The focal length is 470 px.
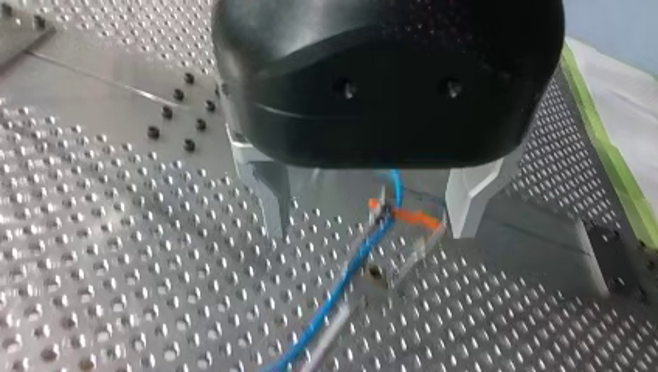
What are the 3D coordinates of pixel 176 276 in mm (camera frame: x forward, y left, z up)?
(317, 106, -51)

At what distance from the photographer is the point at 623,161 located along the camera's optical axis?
695mm

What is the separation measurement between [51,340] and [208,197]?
14.8cm

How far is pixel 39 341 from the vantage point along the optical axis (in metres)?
0.260

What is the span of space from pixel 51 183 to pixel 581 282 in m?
0.468

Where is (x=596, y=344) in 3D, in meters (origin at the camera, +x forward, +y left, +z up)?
(0.411, -0.228, -0.125)

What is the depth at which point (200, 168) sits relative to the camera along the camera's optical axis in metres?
0.392

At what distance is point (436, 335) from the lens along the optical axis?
357 mm

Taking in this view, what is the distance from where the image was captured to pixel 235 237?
0.354 meters

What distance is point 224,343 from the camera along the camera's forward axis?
29.6cm

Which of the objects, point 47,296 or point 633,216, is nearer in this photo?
point 47,296

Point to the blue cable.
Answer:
[360, 258]

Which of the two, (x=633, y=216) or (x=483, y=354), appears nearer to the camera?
(x=483, y=354)

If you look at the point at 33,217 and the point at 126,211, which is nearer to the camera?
the point at 33,217

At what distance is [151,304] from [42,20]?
31.4cm

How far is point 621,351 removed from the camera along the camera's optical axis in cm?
41.6

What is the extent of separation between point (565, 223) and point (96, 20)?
54.0cm

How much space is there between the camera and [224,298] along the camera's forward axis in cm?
31.8
